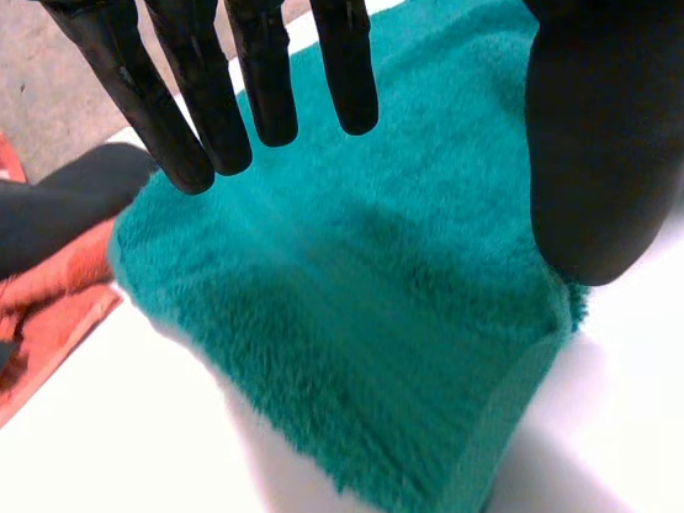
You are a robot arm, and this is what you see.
Compute the depth of the point at <57, 247> in camera coordinates. Use cm. Answer: 29.0 cm
What margin of depth does the point at <93, 358> have over the point at <19, 472>? Use cm. Answer: 3.9 cm
Camera distance of the point at <99, 451>? Use cm. Answer: 18.1 cm
Please tell me the depth of the point at <308, 35> as seen from the camera. Use cm. Answer: 67.9 cm
Less than 10 cm between the lens and the point at <197, 454>? Answer: no
Give me the range from the camera to the point at <159, 396>. Use cm. Answer: 19.0 cm
Estimate how far the point at <308, 35> lies from the point at <197, 454> in the physical scene. Use cm. Answer: 64.1 cm
